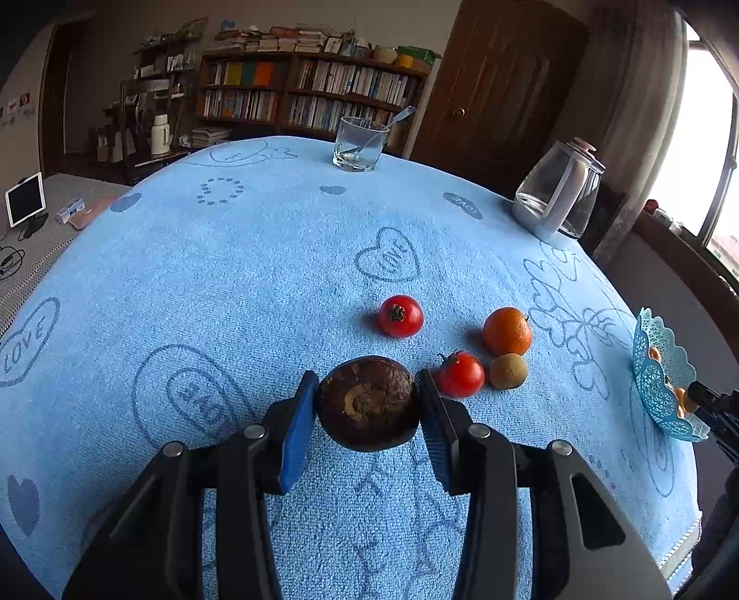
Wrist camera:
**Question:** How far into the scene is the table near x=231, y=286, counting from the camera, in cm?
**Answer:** about 17.2 centimetres

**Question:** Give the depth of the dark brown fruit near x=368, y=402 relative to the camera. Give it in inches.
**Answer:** about 3.9 inches

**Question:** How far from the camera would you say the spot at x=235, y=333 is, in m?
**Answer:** about 0.149 metres

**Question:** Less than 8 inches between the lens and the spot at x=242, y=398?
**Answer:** yes

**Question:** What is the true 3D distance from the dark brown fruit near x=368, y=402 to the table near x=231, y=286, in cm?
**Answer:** about 12.5 centimetres

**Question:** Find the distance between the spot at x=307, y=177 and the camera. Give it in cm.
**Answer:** about 32.4 centimetres

